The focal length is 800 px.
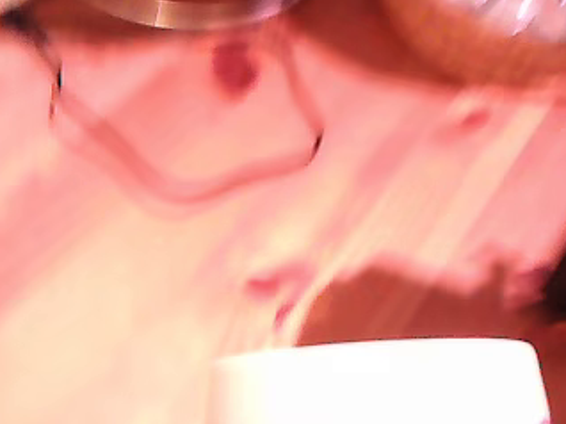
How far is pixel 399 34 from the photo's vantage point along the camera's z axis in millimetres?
452

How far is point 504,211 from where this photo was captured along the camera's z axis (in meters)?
0.381

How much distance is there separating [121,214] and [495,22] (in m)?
0.228

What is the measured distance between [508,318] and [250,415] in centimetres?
23.5

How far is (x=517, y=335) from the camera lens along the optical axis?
1.110 feet

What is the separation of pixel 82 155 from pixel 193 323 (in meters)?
0.099

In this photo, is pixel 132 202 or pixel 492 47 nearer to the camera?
pixel 132 202

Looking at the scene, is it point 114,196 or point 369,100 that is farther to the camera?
point 369,100

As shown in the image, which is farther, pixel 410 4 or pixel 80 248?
pixel 410 4

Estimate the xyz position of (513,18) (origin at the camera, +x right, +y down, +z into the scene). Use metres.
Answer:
(0.125, -0.104, 0.438)

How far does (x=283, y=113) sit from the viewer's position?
0.405 m

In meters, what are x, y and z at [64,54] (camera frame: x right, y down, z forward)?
(-0.104, -0.075, 0.410)

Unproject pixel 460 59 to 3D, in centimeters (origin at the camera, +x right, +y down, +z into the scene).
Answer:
(9.7, -8.3, 44.3)

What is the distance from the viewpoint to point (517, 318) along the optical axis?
34.4 cm

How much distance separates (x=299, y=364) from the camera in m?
0.130

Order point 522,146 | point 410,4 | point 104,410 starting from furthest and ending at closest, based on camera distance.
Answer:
point 410,4, point 522,146, point 104,410

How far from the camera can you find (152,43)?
42.3cm

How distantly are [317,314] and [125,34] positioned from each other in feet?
0.603

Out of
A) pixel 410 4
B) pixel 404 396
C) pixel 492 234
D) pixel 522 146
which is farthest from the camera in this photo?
pixel 410 4

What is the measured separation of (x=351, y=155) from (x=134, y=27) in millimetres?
131

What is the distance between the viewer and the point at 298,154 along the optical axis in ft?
1.275

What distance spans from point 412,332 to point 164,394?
0.105 m

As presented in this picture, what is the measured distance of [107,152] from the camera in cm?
37.6
